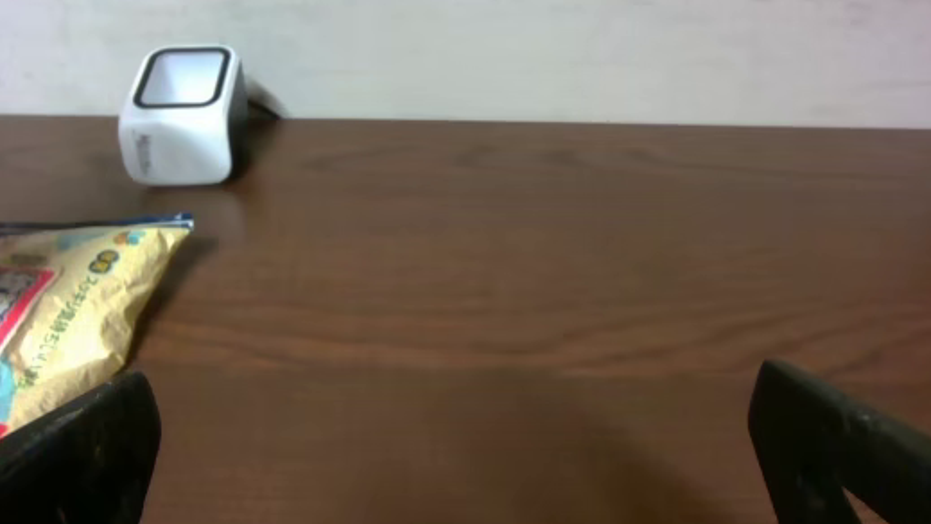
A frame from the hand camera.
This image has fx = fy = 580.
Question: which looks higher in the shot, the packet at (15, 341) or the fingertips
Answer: In the shot, the packet at (15, 341) appears higher than the fingertips.

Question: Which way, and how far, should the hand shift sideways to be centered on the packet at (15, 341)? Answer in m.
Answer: Something like 0.217 m left.

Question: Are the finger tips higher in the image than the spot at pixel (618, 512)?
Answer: Yes.

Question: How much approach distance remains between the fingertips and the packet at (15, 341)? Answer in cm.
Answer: 16.3 cm.

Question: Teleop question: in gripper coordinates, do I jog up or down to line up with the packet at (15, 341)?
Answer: It's down in the gripper's frame.

